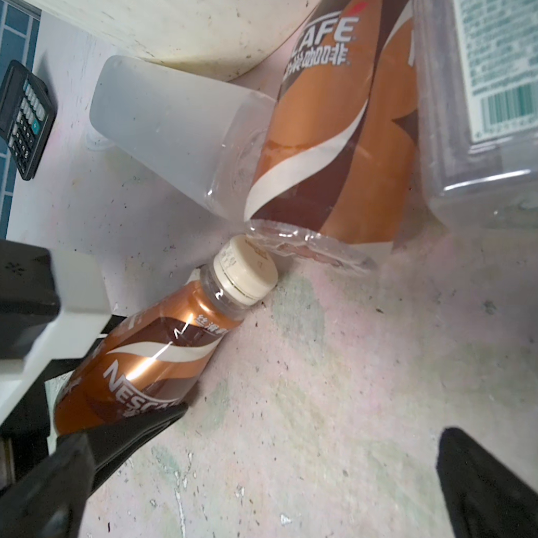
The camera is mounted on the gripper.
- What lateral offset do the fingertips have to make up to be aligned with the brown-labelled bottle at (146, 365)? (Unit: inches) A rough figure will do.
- That's 2 in left.
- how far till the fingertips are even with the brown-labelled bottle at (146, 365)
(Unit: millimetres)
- Around 75 mm to go.
